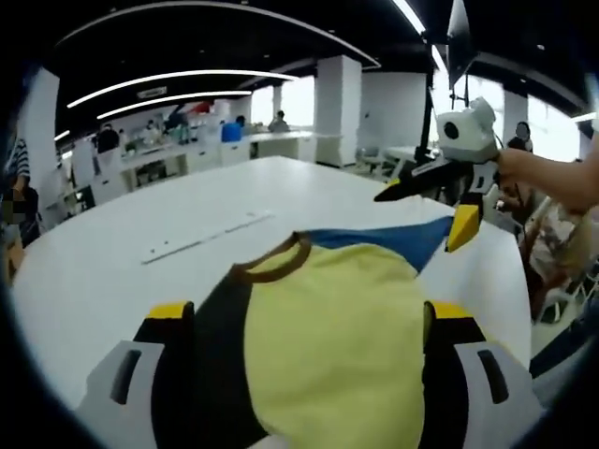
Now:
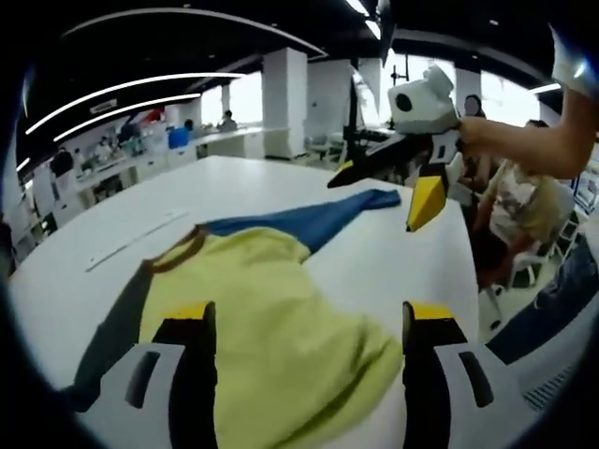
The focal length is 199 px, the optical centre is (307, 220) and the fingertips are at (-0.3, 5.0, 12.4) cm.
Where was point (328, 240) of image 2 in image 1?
[426, 262]
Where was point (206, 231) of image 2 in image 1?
[308, 241]
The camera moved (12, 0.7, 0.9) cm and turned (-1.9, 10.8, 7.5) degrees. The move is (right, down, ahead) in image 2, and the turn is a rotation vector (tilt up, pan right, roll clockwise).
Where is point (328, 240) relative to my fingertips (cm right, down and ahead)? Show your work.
In image 1: (426, 262)
Lens distortion: too large to triangulate
Depth ≈ 31.1 cm
Right of the camera = (x - centre x) · depth / focal length = (328 - 307) · 31.1 / 199 = 3.3 cm
Down from the camera = (y - centre y) · depth / focal length = (240 - 220) · 31.1 / 199 = 3.1 cm
Offset = (right, down, depth) - fingertips = (3.3, 3.1, 31.1) - (-0.3, 5.0, 12.4) = (3.6, -1.9, 18.7) cm
Between the fingers? no
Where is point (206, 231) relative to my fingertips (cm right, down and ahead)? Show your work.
In image 1: (308, 241)
Lens distortion: too large to triangulate
Depth ≈ 31.6 cm
Right of the camera ≈ -17.8 cm
Down from the camera ≈ 2.0 cm
Offset = (right, down, depth) - fingertips = (-17.8, 2.0, 31.6) - (-0.3, 5.0, 12.4) = (-17.5, -3.0, 19.2) cm
Between the fingers? no
